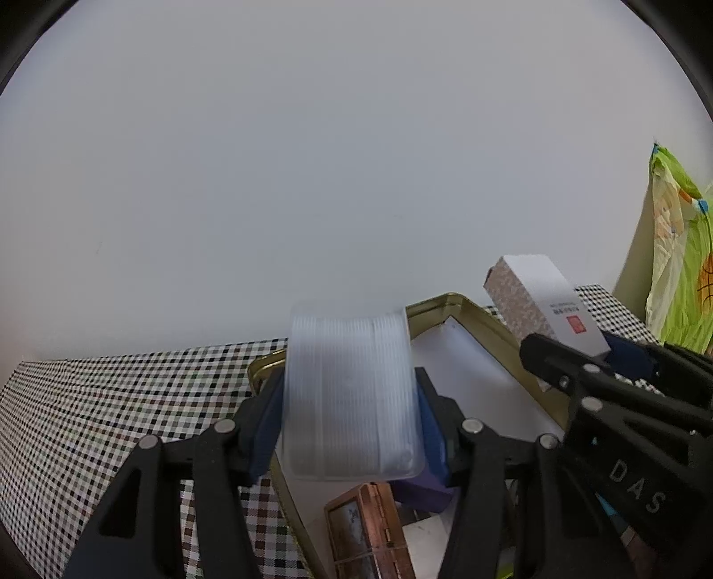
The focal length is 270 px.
* **point (x=189, y=165) camera depth (centimetres):** 24
* **point (x=351, y=405) depth from viewpoint (centimetres):** 10
* **estimated depth of point (x=170, y=154) (centimetres):** 22
